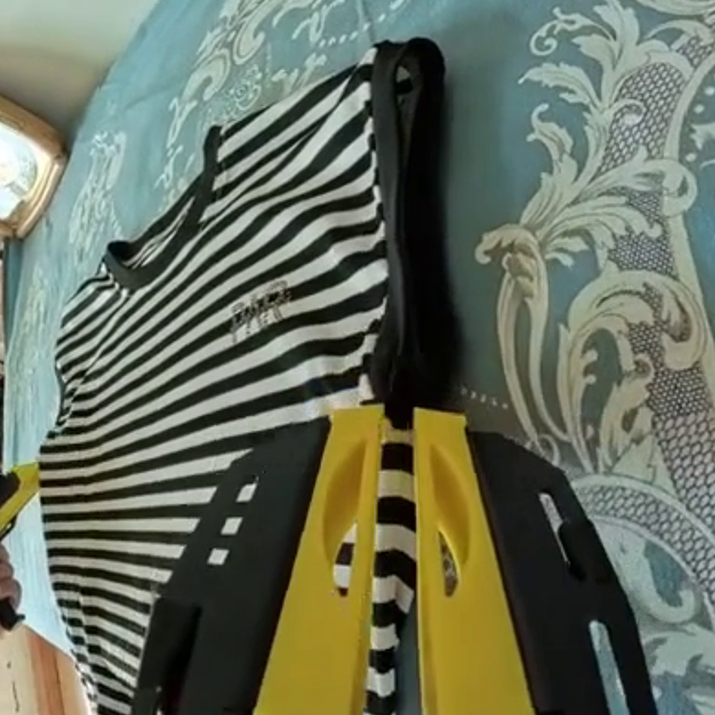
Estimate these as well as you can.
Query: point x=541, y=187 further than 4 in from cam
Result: Yep
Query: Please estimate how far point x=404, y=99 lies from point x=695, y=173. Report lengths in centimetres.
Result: The distance is about 11.4 cm.
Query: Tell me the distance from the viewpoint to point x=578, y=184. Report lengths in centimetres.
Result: Around 14.7 cm.
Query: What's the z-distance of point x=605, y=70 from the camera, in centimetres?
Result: About 14.5 cm.
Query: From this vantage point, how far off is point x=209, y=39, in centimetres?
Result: Its depth is about 41.2 cm.
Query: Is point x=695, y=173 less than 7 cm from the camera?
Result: Nope
